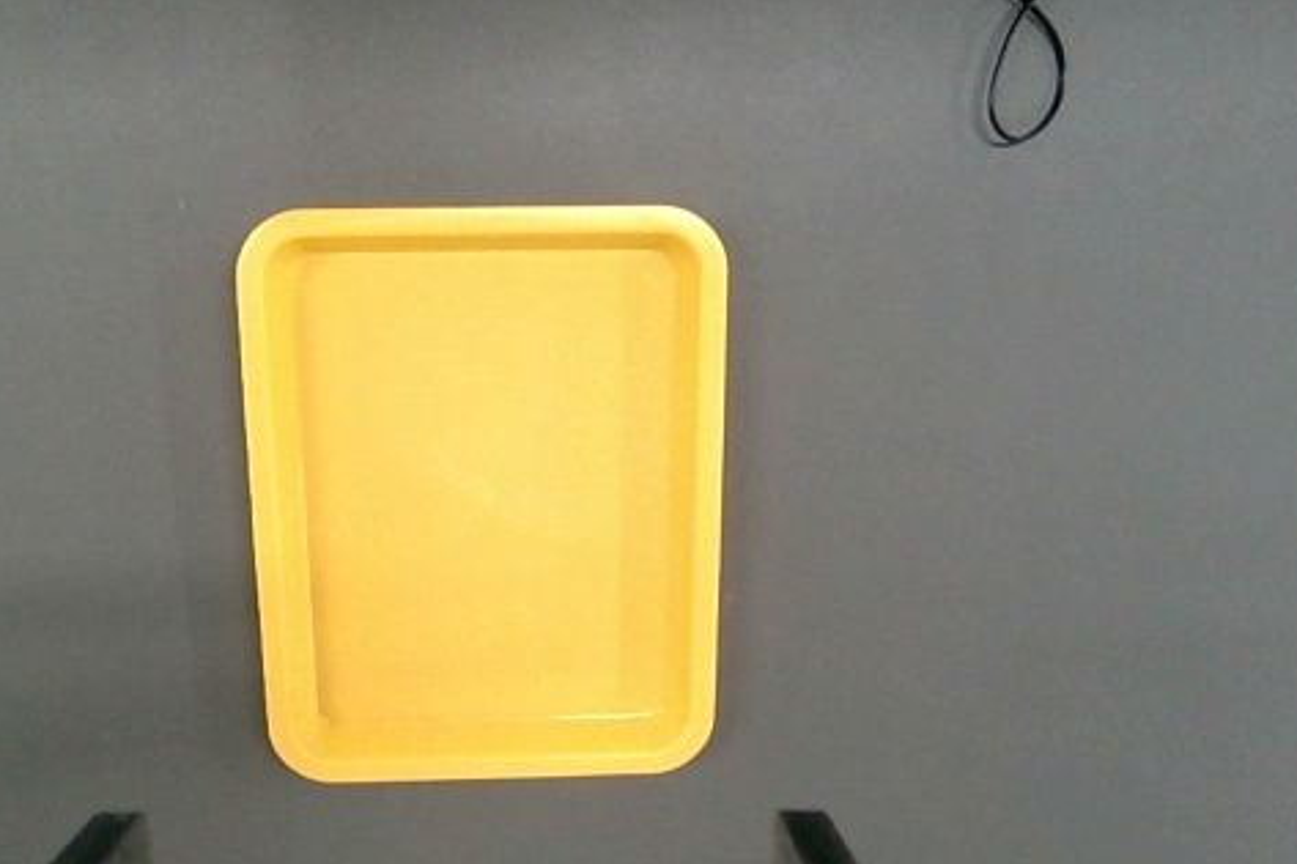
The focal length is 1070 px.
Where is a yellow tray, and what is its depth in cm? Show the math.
Location: (483, 388)
Edges: (482, 209), (482, 777)
Size in pixels = 777 - 209 = 568 px
Physical size ≈ 33.4 cm
Depth = focal length * physical size / size in pixels = 1070 * 33.4 / 568 = 62.9 cm
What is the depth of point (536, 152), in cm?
58.9
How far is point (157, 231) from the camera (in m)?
0.593
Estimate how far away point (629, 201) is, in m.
0.596
